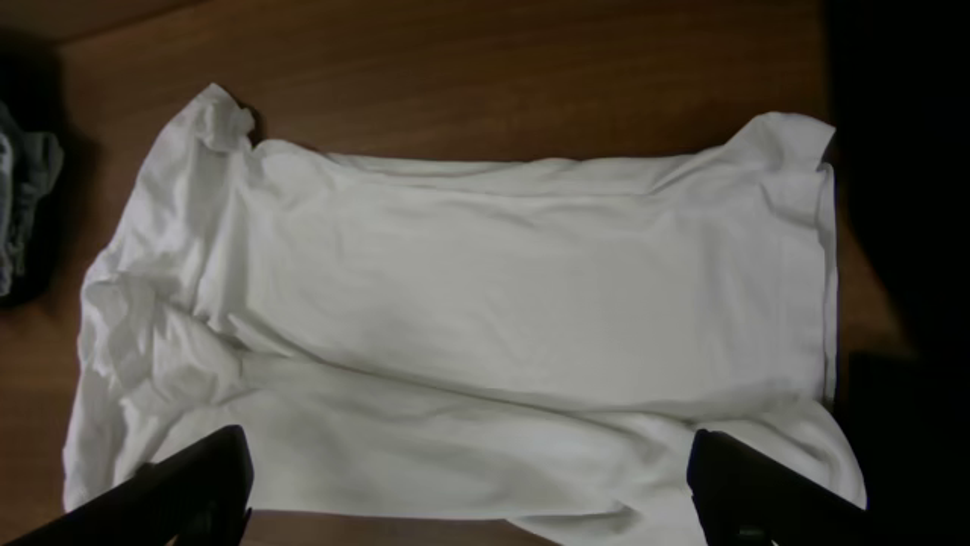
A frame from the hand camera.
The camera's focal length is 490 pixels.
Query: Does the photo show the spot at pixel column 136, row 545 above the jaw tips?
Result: no
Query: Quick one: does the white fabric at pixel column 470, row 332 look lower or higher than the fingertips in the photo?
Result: higher
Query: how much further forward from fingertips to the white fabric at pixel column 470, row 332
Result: 0.248 m
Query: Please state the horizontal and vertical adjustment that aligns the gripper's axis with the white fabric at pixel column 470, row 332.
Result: left 0.009 m, then down 0.126 m
